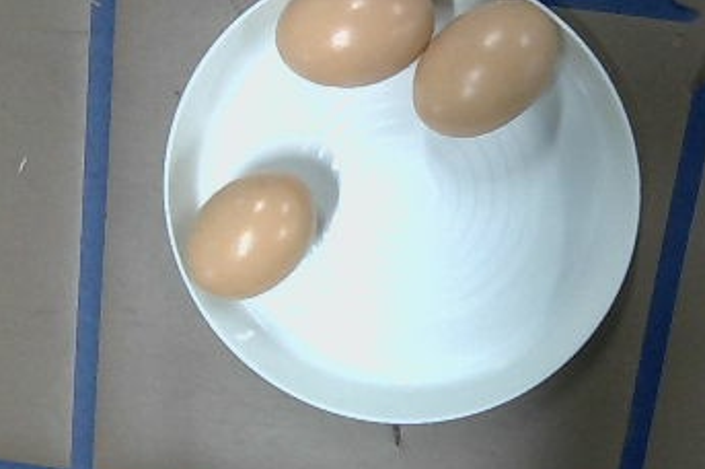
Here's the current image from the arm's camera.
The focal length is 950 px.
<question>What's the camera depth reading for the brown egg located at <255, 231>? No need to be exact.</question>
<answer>351 mm.</answer>
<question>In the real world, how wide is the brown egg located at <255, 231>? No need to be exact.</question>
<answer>41 mm.</answer>
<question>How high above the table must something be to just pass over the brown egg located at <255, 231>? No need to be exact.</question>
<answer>37 mm.</answer>
